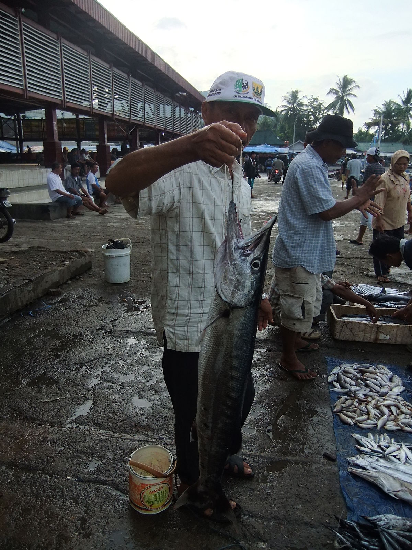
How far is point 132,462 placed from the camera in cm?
218

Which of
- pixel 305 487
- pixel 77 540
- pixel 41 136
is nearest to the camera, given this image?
pixel 77 540

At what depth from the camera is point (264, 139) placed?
47750 mm

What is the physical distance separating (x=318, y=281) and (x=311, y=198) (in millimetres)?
808

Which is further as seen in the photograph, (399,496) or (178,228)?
(399,496)

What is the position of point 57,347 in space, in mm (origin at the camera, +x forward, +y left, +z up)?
(4242, 1656, -804)

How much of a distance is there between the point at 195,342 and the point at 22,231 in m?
9.36

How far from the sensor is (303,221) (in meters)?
3.40

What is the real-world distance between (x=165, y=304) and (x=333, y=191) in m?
23.2

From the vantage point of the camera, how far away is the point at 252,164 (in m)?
15.8

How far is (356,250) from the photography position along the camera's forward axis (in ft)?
29.5

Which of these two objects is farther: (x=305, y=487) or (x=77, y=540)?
(x=305, y=487)

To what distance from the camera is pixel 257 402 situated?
3.40m

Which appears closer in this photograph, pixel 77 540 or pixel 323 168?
pixel 77 540

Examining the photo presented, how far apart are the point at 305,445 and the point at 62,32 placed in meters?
14.6

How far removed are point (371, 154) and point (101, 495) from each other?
28.4 feet

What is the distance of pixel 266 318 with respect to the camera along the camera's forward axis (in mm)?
2350

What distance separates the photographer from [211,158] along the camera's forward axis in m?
1.47

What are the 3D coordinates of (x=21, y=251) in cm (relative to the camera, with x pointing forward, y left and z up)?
(688, 334, 43)

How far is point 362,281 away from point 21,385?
5629mm

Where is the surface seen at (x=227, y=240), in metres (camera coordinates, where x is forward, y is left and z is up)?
(1.58, -0.09, 0.14)

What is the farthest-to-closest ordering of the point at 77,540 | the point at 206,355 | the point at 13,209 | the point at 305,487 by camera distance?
the point at 13,209, the point at 305,487, the point at 77,540, the point at 206,355

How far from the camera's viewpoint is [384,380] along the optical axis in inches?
145
